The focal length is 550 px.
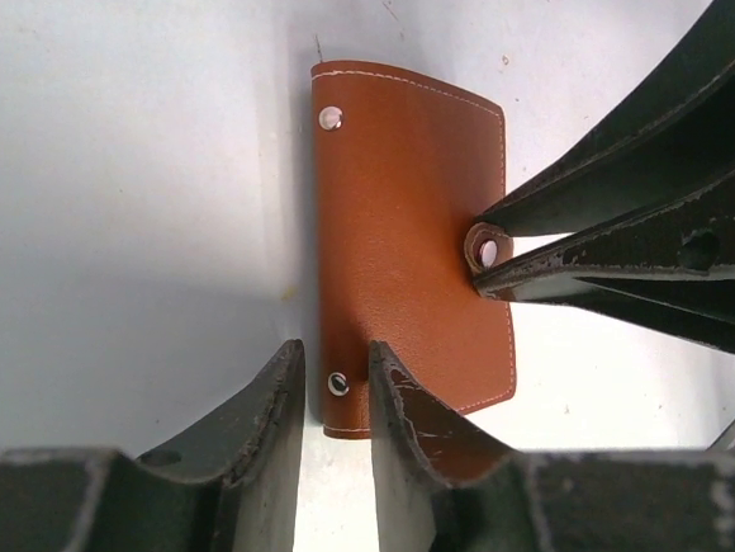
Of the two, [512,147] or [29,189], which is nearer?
[29,189]

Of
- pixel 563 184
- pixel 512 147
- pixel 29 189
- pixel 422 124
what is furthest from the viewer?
pixel 512 147

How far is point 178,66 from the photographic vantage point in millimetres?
134

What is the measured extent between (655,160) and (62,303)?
136 mm

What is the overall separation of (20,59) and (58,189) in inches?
1.08

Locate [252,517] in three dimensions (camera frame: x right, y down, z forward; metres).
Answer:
(-0.013, 0.027, 0.060)

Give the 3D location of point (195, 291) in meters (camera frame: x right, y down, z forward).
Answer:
(-0.043, 0.004, 0.135)

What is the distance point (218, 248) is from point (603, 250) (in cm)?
9.4

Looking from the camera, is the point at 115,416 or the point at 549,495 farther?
the point at 115,416

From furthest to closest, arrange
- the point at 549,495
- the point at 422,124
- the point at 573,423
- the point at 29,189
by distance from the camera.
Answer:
the point at 573,423, the point at 422,124, the point at 29,189, the point at 549,495

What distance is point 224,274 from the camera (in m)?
0.141

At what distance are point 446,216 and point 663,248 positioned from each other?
0.231ft

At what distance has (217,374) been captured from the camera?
0.138 m

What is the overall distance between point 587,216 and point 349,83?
0.253 ft

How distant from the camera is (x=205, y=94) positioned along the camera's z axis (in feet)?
0.458

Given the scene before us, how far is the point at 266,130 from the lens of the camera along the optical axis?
0.152m

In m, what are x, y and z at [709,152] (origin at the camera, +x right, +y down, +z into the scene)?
(0.075, -0.027, 0.123)

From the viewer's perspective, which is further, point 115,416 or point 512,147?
point 512,147

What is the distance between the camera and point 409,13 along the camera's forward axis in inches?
7.73

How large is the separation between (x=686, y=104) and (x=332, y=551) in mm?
147

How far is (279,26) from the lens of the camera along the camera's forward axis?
6.18 inches

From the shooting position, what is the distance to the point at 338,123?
0.498 ft

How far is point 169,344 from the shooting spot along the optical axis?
0.129 metres
